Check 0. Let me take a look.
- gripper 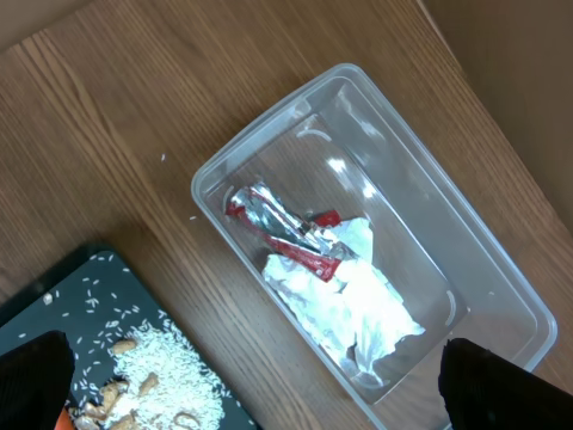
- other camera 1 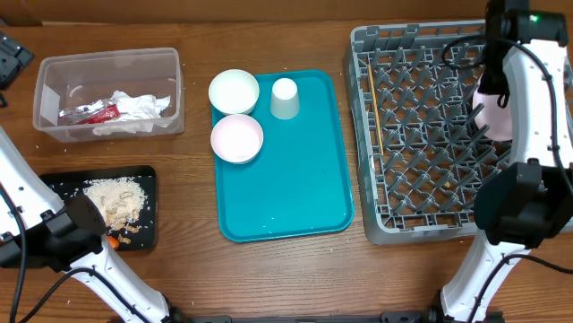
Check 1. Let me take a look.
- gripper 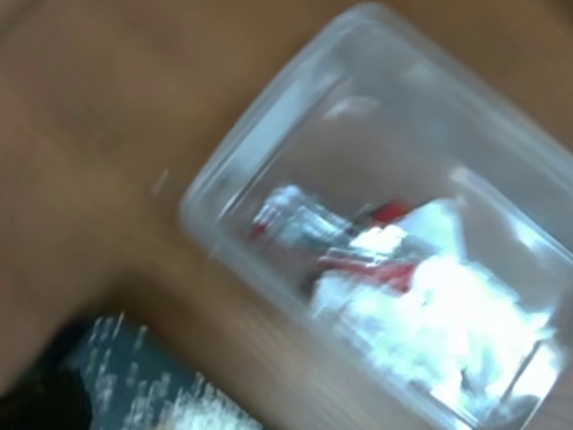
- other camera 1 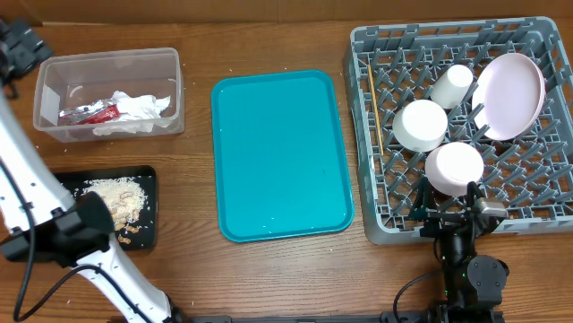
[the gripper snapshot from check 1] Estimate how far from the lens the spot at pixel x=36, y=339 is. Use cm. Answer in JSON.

{"estimate_cm": 41.7}

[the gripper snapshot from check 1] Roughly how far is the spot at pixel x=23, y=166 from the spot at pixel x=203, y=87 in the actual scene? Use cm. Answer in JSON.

{"estimate_cm": 15.5}

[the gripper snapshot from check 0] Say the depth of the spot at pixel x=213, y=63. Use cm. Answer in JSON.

{"estimate_cm": 42.0}

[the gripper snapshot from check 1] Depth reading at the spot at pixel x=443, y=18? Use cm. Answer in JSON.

{"estimate_cm": 44.4}

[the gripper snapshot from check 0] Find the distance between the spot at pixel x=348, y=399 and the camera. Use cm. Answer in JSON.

{"estimate_cm": 42.1}

